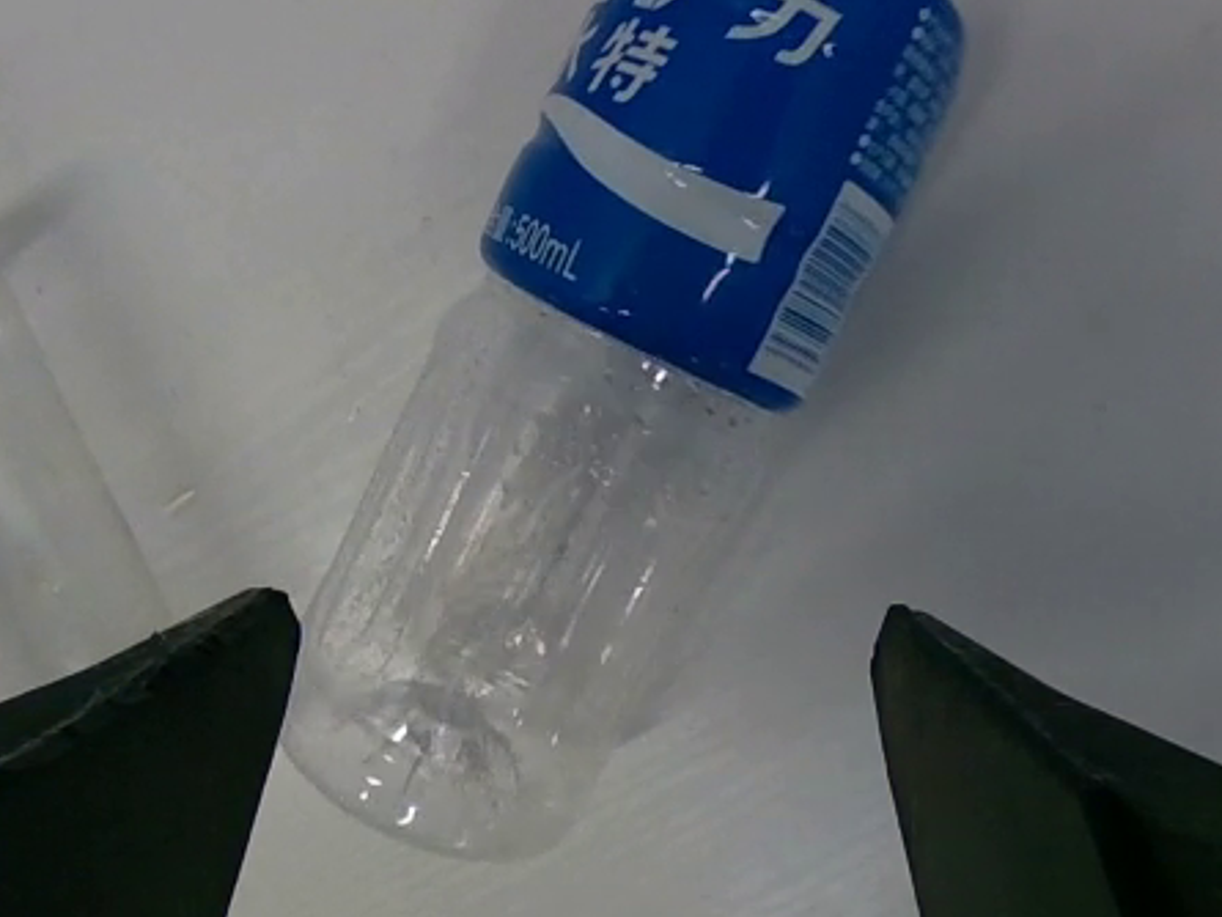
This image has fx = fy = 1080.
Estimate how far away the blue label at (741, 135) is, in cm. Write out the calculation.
Actual size: about 5.5 cm
Opposite edges: (571, 50), (895, 212)
Size in the image = sqrt((895 - 571)^2 + (212 - 50)^2) = 362 px
Depth = focal length * actual size / size in the image = 1080 * 5.5 / 362 = 16.4 cm
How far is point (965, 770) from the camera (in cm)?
11.0
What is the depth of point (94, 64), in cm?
23.2
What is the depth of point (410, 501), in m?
0.236
